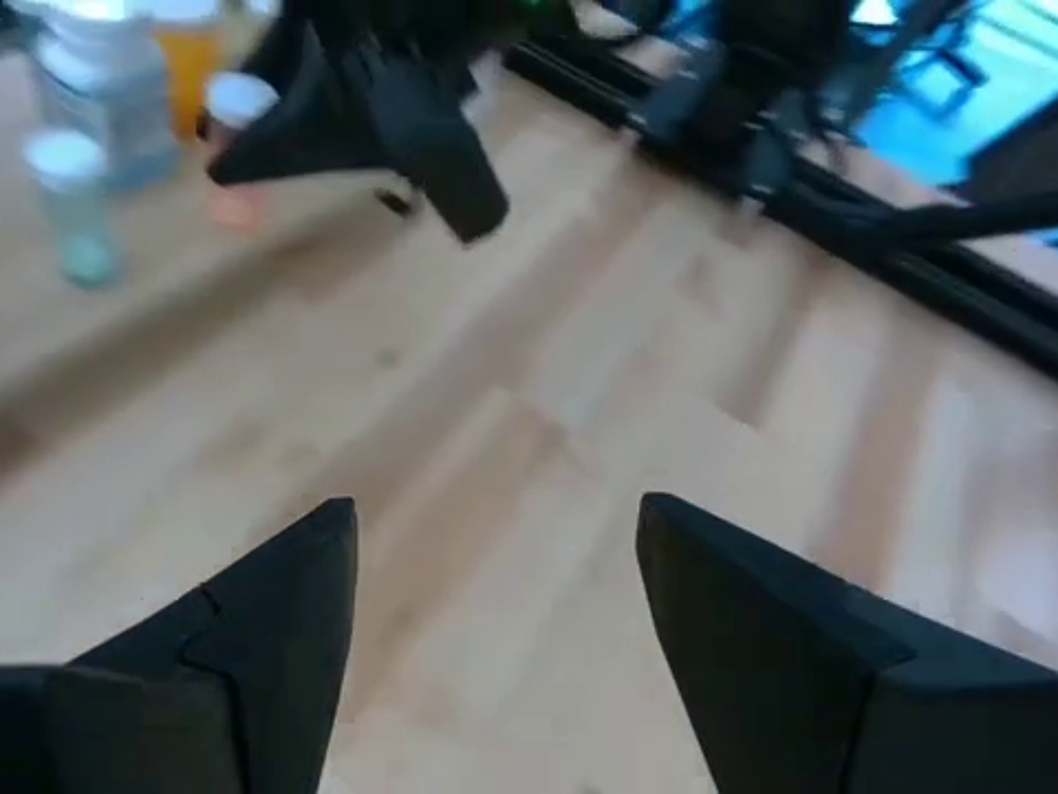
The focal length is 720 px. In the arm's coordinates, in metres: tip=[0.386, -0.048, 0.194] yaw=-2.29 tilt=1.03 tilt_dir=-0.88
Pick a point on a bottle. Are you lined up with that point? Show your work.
Bottle: pixel (65, 157)
Where the gripper would land if lowered straight down: (320, 780)
Error right in the image ≈ -0.133 m
Error up in the image ≈ 0.190 m
Image right, in the arm's axes = (cos(yaw), sin(yaw)) = (cos(-2.29), sin(-2.29)) = (-0.659, -0.752)
Image up, in the arm's axes = (-sin(yaw), cos(yaw)) = (0.752, -0.659)
Move = error right × image right + error up × image up = -0.133 × (-0.659, -0.752) + 0.190 × (0.752, -0.659) = (0.231, -0.025) m
Target = tip + move = (0.386, -0.048) + (0.231, -0.025) = (0.617, -0.073) m
Distance to move = √(0.231² + (-0.025)²) = 0.232 m
Lined up (within 0.02 m)? 0.232 ≥ 0.02, so no
